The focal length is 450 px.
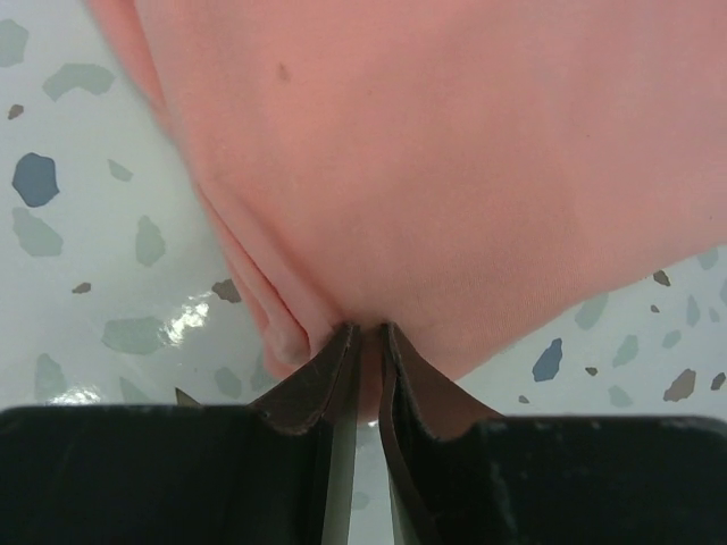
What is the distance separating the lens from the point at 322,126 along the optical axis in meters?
0.150

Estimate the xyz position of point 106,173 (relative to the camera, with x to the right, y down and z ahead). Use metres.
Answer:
(-0.083, -0.033, 0.138)

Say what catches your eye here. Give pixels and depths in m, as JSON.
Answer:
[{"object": "salmon-pink shirt", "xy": [454, 148], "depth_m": 0.163}]

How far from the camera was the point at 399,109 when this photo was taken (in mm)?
157

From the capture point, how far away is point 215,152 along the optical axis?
140mm

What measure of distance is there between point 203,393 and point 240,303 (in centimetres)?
3.2

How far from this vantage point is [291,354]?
0.485 ft

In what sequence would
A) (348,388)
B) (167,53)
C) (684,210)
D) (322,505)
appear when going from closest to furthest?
1. (322,505)
2. (348,388)
3. (167,53)
4. (684,210)

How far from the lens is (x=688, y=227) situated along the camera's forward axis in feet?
0.618

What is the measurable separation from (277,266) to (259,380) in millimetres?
40

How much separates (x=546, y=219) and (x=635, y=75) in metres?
0.071

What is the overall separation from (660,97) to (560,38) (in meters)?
0.051

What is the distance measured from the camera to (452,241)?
0.533ft

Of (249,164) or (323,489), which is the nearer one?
(323,489)

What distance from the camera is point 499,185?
16.7 centimetres

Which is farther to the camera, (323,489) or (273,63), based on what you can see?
(273,63)

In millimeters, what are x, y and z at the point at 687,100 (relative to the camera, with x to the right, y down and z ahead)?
(131, -74, 184)

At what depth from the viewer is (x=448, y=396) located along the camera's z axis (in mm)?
84
